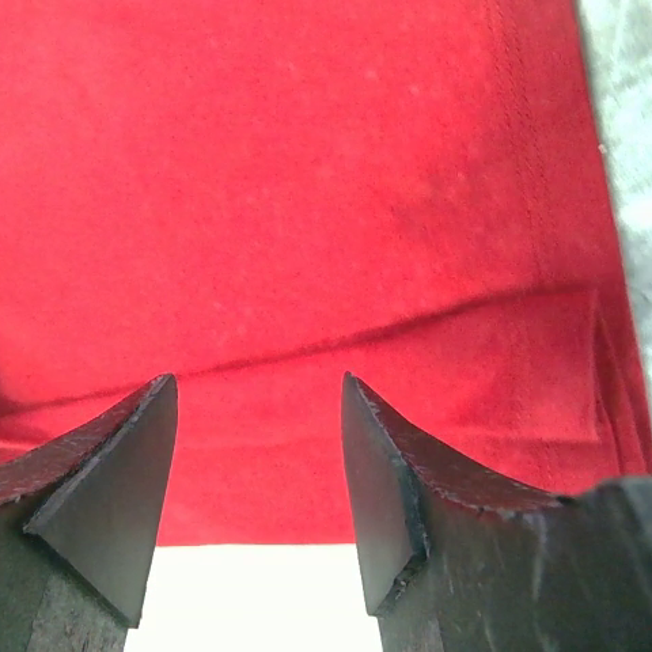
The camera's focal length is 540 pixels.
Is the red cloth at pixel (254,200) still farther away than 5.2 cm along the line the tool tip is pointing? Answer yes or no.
Yes.
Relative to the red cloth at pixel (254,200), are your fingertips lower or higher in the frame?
Lower.
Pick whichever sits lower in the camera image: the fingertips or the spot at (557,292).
The fingertips.
